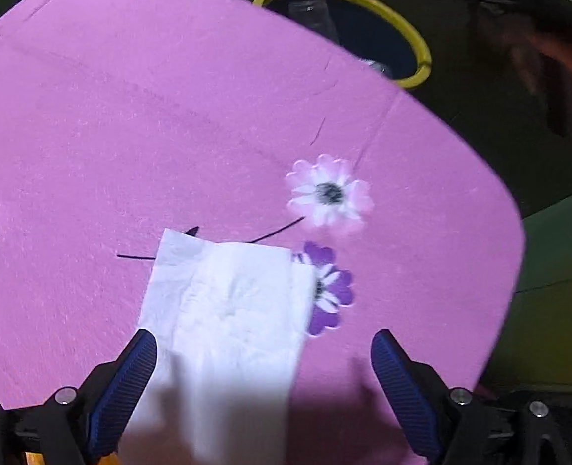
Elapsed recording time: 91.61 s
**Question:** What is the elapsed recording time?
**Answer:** 91.61 s

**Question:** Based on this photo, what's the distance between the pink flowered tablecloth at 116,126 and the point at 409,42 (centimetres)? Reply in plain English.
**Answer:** Around 38.7 cm, point to point.

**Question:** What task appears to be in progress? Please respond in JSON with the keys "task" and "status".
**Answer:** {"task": "picking up a white tissue", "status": "gripper open above the tissue, not yet grasping it"}

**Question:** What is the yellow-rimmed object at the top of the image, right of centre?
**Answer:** A dark, open-topped container

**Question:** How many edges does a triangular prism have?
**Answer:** Nine edges

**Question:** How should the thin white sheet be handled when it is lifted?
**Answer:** It should be pinched gently and lifted slowly so that it does not tear.

